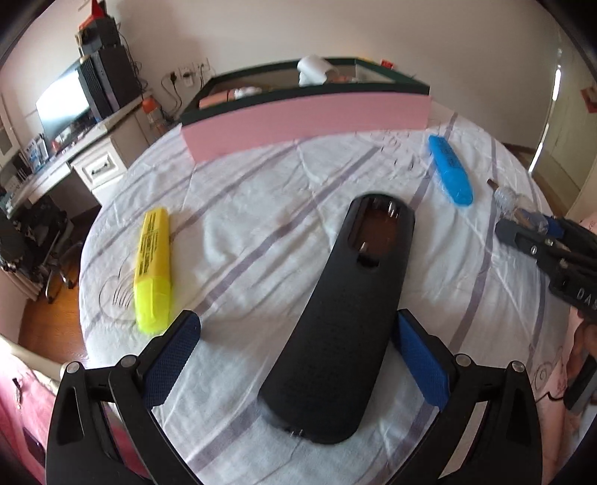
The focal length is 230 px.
Input: the depth at the spot at (x=217, y=112)?
Options: 5cm | 36cm | 19cm | 10cm
Output: 19cm
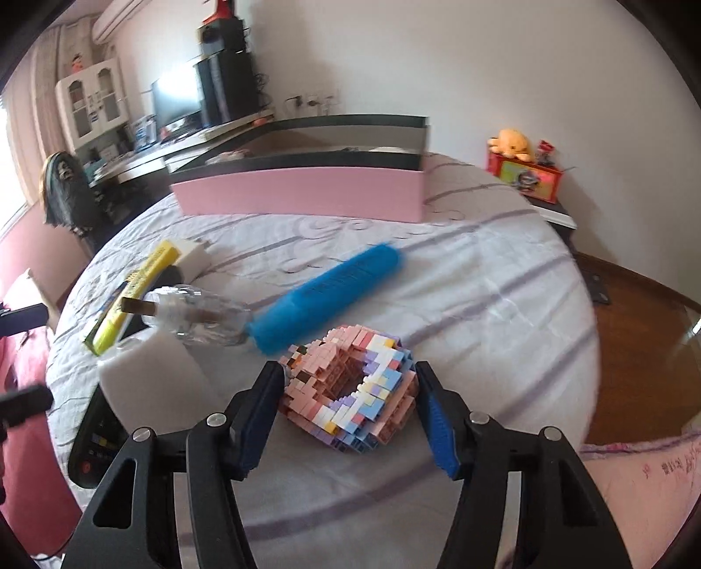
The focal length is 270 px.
Input: the depth at the spot at (x=461, y=455)?
Options: 10cm | 4cm | 3cm | 6cm
Output: 6cm
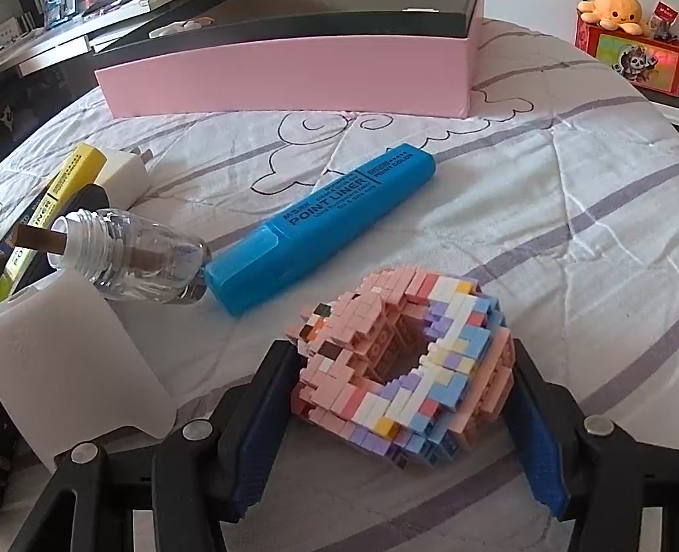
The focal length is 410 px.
Input: the depth at the spot at (x=652, y=337)?
Options: 16cm | 10cm | 6cm
Output: 10cm
